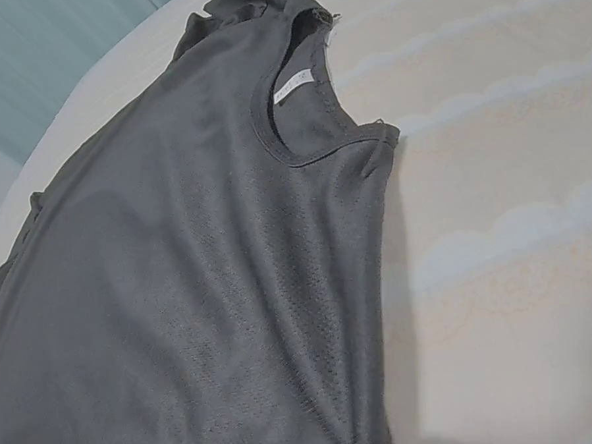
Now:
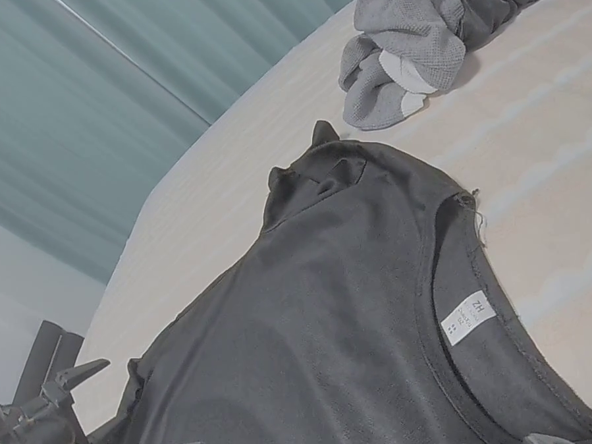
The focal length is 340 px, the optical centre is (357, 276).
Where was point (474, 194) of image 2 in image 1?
[334, 15]
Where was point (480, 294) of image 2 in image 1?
[307, 70]
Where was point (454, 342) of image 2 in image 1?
[277, 102]
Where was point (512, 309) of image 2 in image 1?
[328, 79]
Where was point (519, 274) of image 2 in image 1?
[344, 59]
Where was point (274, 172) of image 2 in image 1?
[192, 17]
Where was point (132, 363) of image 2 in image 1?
[35, 196]
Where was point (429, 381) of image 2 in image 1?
[249, 129]
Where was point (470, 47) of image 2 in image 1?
out of view
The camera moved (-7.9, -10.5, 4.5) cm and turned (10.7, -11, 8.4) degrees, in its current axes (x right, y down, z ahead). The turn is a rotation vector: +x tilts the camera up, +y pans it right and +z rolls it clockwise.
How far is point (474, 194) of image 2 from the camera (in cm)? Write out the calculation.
Same point in image 1: (334, 15)
Lens distortion: too large to triangulate
Depth by eye: about 23.4 cm
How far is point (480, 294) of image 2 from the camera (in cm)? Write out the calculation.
Same point in image 1: (307, 70)
Lens distortion: too large to triangulate
Depth by eye: about 19.4 cm
